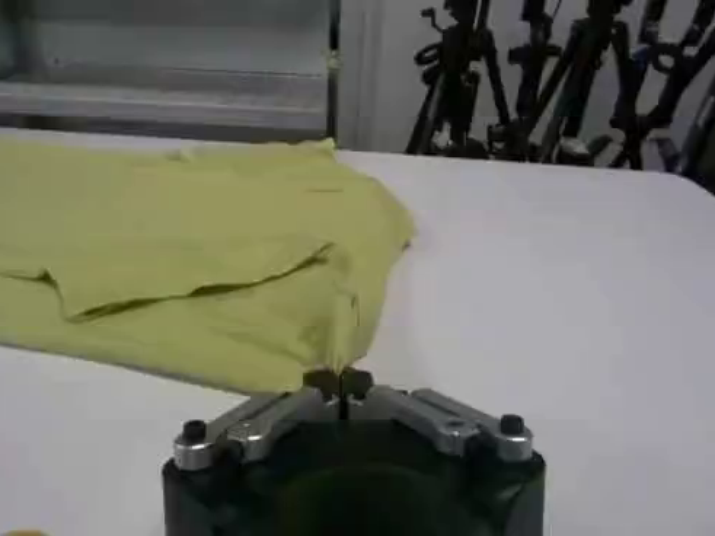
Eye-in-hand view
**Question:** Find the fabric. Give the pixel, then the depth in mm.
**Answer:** (115, 248), 331 mm

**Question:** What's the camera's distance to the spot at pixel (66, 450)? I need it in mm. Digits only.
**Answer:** 193

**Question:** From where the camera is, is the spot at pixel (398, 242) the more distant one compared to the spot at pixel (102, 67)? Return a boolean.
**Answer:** false

